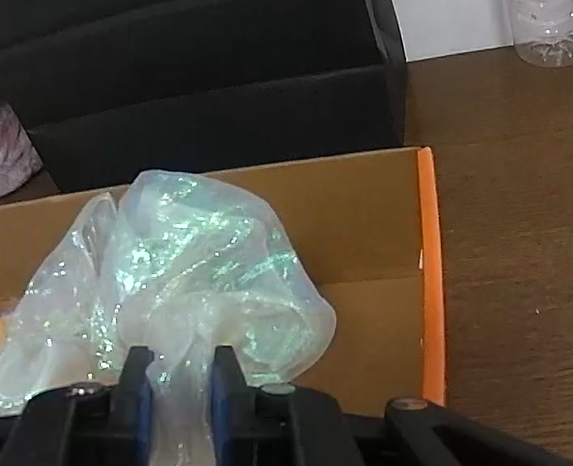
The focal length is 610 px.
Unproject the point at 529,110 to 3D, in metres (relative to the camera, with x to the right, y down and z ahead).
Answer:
(0.156, -0.075, 0.358)

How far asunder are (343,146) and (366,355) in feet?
0.467

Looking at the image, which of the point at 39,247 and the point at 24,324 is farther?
the point at 39,247

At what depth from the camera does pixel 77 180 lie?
16.52 inches

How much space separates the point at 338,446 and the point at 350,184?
18.6 cm

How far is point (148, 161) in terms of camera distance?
39.6 centimetres

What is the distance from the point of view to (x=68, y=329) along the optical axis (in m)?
0.139

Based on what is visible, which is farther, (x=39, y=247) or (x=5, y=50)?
(x=5, y=50)

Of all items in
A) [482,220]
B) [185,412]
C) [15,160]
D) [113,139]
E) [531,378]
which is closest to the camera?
[185,412]

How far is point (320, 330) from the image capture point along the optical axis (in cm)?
15.0

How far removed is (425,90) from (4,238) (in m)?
0.293

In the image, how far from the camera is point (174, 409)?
123 mm

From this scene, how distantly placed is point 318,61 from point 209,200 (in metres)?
0.186

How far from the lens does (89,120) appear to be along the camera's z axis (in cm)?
38.3

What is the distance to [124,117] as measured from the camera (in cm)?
37.6

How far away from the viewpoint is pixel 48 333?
0.456 ft

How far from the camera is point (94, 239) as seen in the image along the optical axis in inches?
6.14

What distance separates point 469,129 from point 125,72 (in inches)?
8.45

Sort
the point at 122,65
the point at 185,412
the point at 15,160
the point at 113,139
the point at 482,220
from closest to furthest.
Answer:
the point at 185,412, the point at 482,220, the point at 122,65, the point at 113,139, the point at 15,160

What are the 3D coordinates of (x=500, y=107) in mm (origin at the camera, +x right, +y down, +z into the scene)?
(141, -79, 369)

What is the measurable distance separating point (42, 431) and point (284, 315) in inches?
3.01

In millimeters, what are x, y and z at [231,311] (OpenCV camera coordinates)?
(-13, 18, 139)

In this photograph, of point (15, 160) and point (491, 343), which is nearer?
point (491, 343)
